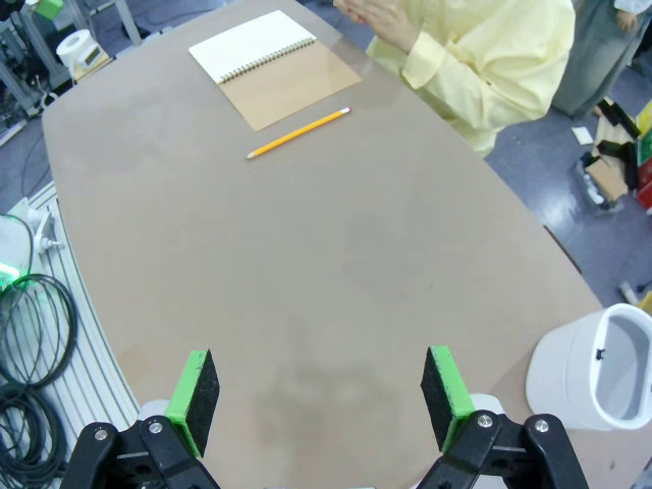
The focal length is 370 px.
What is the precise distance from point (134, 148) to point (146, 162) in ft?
0.143

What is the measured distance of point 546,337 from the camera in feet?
1.342

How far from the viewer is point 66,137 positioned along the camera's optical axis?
1.782 ft

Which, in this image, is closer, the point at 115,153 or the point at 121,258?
the point at 121,258

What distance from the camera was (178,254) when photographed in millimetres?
465

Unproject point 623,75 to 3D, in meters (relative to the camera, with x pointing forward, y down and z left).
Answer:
(2.042, -1.455, -2.419)

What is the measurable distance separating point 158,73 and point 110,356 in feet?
1.703

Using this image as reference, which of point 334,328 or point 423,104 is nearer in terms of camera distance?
point 334,328

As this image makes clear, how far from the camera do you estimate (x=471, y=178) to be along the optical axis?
0.514 meters

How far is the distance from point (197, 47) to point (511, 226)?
64.8cm

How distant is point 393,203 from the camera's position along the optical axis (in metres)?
0.496

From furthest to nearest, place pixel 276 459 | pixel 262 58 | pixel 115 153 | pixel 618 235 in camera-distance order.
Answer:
pixel 618 235, pixel 262 58, pixel 115 153, pixel 276 459

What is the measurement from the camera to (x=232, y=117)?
54.9 cm

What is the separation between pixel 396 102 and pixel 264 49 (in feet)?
0.875

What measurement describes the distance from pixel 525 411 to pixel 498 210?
0.282 metres

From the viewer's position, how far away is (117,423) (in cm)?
49.3

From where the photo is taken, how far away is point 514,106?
0.523 metres

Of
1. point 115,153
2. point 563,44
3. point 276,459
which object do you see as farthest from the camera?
point 115,153

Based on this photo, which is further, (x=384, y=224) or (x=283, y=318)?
(x=384, y=224)

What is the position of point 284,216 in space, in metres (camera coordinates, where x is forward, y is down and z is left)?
(0.486, -0.050, 0.056)

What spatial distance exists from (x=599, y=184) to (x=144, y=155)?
1.901m

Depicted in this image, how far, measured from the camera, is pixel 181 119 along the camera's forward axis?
548mm

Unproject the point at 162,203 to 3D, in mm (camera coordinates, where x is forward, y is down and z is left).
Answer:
(492, -73, 236)
